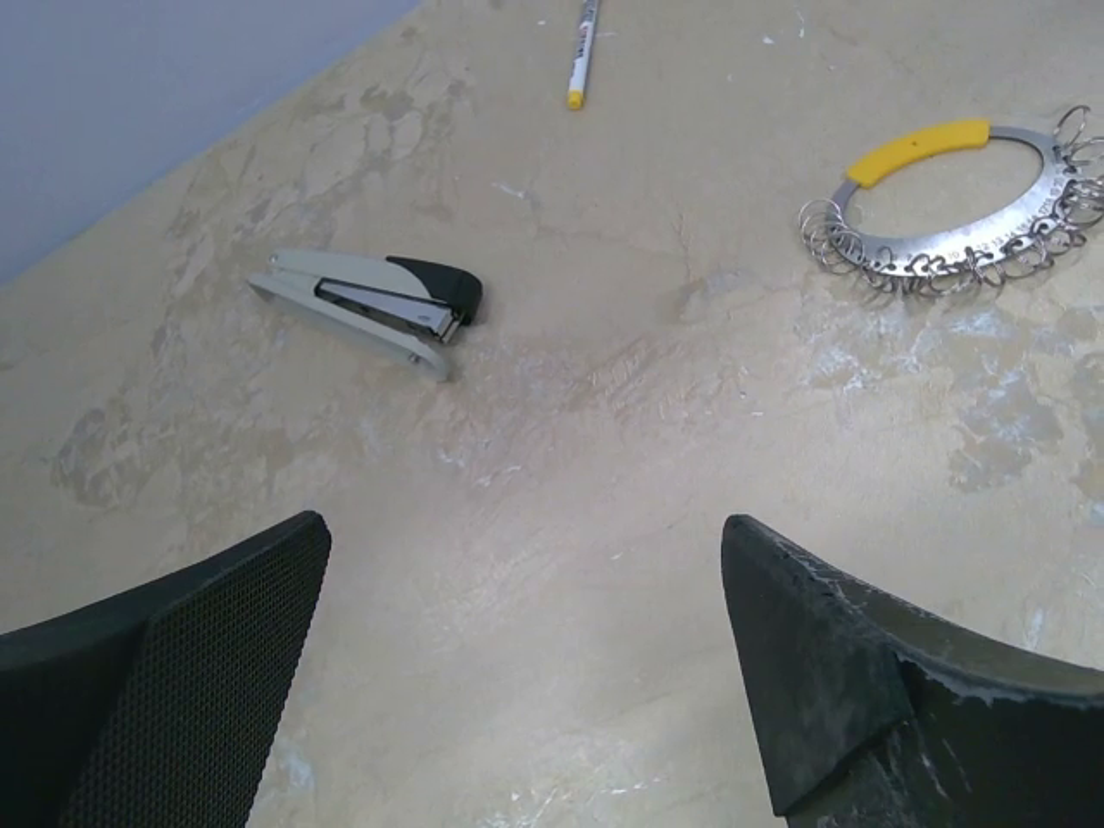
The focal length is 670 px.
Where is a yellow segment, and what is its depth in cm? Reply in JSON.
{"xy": [953, 137], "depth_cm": 37.6}
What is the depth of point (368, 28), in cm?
52.4
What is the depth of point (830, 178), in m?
0.388
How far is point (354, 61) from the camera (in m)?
0.522
